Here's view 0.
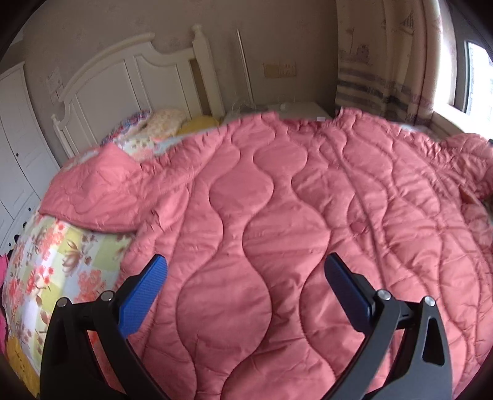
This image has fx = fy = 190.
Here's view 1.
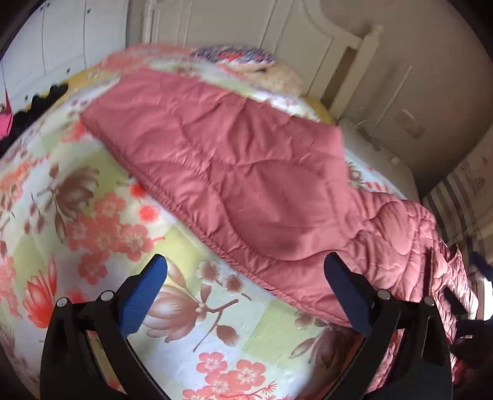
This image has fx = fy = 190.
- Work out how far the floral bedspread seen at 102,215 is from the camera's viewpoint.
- 119 millimeters from the camera.
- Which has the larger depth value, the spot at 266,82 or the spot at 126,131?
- The spot at 266,82 is further.
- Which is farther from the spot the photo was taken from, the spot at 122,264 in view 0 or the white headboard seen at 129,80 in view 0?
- The white headboard seen at 129,80 in view 0 is the more distant one.
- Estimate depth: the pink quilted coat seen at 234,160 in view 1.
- Around 148 millimeters.
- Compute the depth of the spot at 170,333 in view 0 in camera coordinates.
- Around 121 millimeters.
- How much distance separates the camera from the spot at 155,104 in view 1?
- About 158 millimeters from the camera.
